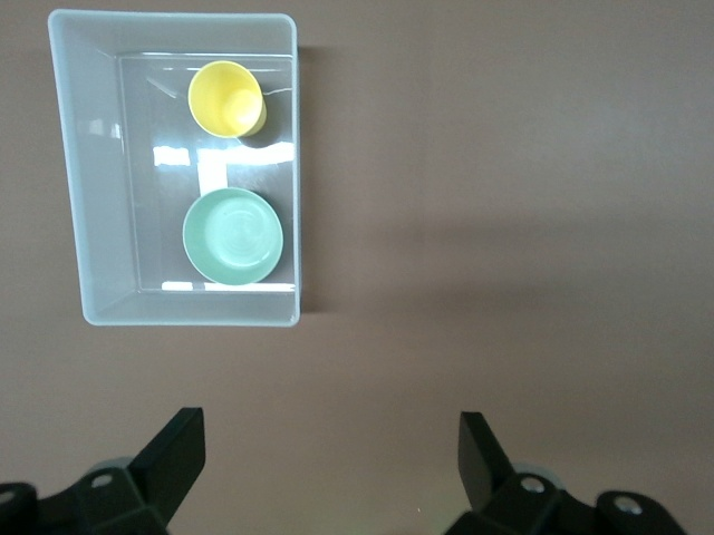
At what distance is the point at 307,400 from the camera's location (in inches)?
24.08

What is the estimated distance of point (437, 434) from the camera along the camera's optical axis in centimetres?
62.6

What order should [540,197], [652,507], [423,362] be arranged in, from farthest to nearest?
1. [423,362]
2. [540,197]
3. [652,507]

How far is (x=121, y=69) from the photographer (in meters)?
0.522

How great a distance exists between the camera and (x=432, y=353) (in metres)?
0.601

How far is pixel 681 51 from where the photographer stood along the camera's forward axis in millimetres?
530

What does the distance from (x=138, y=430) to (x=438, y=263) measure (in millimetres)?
487

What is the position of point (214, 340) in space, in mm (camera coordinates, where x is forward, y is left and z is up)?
(592, 200, -94)

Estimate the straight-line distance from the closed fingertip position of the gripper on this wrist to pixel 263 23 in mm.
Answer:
424

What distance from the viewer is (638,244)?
22.70 inches

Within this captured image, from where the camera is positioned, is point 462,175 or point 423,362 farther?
point 423,362

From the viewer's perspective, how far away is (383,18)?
0.516 metres

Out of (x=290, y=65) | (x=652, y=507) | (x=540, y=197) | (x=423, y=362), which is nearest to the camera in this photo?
(x=652, y=507)

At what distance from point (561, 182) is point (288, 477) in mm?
564

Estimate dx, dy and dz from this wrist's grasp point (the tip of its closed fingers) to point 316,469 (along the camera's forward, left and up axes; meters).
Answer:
(0.469, 0.055, -0.229)

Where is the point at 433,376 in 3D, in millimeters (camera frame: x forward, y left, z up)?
(608, -102, -146)

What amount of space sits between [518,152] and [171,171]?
443 millimetres

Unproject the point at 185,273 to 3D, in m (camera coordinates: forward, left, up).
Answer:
(0.575, 0.233, -0.002)

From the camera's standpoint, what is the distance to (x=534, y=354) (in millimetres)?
605

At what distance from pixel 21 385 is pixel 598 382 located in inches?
32.01

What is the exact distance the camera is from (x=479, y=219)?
0.566m

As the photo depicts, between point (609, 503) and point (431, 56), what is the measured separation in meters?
0.533

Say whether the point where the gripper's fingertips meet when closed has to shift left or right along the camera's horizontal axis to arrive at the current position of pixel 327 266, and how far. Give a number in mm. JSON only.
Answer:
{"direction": "left", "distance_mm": 33}

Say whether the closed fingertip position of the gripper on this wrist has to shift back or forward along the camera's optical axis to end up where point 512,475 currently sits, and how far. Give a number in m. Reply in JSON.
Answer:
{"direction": "back", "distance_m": 0.052}

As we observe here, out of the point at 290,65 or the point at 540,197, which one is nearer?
the point at 290,65

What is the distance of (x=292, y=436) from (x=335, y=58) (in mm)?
512

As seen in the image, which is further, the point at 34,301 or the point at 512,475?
the point at 34,301
